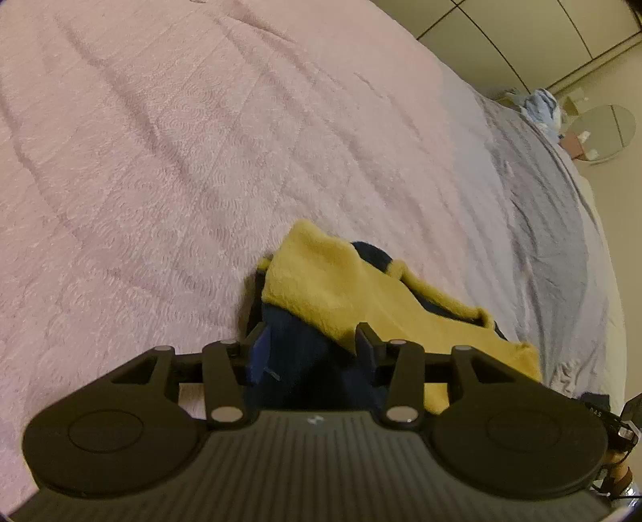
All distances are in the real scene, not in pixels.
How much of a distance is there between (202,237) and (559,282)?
2.600 feet

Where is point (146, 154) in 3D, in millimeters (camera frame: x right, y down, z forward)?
(-132, -83, 198)

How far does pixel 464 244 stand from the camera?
1.369ft

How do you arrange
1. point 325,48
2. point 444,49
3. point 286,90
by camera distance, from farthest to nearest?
point 444,49 > point 325,48 > point 286,90

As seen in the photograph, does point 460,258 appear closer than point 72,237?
No

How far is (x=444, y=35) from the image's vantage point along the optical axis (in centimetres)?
128.6

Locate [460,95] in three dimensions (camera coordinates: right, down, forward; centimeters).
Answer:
(42.4, -47.7, 70.3)

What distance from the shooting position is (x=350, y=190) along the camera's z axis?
31.0 centimetres

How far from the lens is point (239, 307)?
0.688 feet

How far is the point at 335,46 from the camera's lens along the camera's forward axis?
0.39 metres

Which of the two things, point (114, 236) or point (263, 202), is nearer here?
point (114, 236)

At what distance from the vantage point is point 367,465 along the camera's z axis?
0.147 feet

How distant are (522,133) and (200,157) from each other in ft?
3.32

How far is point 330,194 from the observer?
0.29 meters

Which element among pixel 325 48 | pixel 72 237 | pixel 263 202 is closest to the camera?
pixel 72 237

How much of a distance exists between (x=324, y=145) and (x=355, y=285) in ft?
0.57

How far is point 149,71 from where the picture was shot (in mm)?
213

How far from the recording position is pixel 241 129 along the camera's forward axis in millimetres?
256

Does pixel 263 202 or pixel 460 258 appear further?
pixel 460 258

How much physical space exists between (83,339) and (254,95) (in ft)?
0.89

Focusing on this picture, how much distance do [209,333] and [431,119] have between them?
1.736ft

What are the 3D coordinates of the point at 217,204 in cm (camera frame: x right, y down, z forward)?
(-7.6, -4.3, 22.3)

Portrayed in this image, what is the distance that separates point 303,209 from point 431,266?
0.600ft
